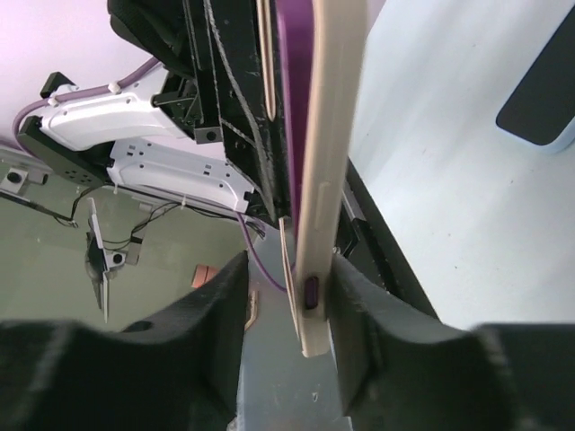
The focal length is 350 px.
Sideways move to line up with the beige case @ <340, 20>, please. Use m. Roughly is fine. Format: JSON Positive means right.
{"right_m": 0.01}
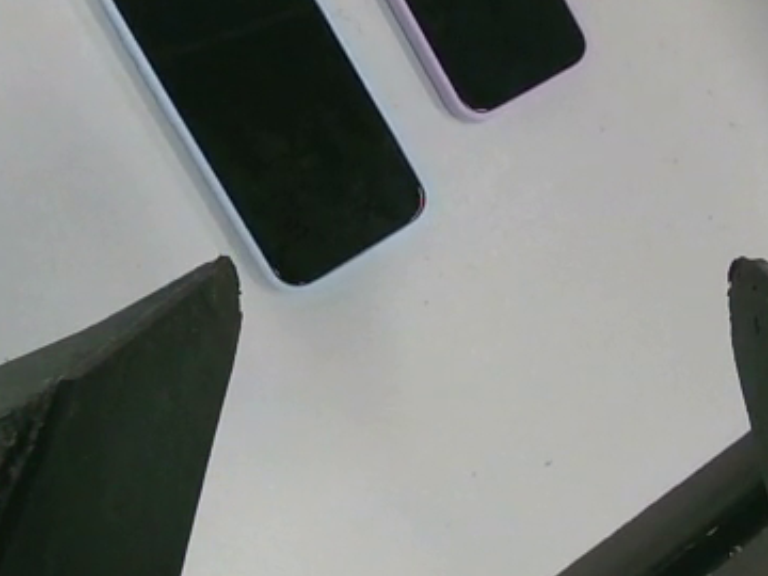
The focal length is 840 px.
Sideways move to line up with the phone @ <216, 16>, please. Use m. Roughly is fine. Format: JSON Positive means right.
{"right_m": -0.10}
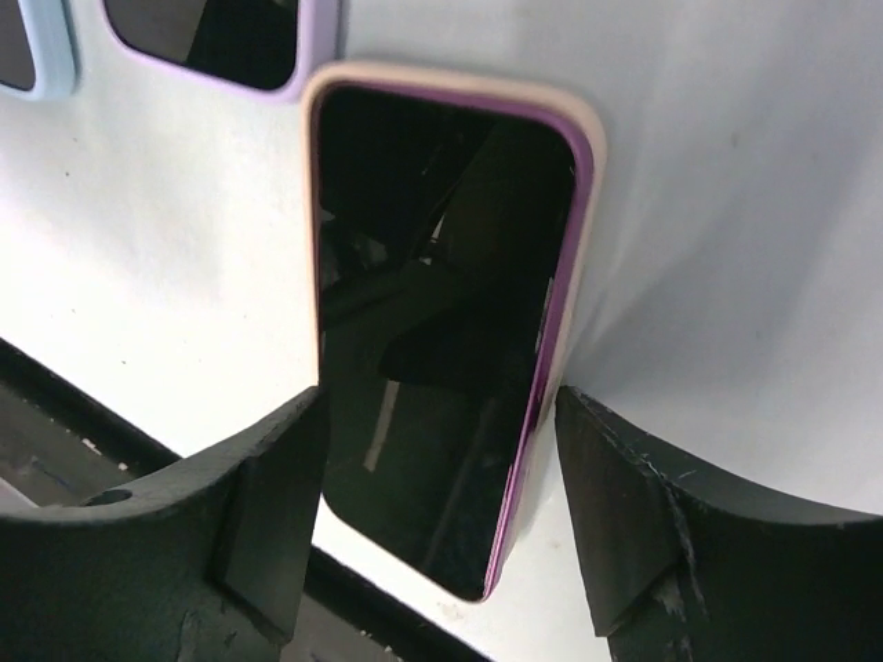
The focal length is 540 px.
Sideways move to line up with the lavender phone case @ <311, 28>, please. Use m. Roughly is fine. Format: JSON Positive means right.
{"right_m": -0.03}
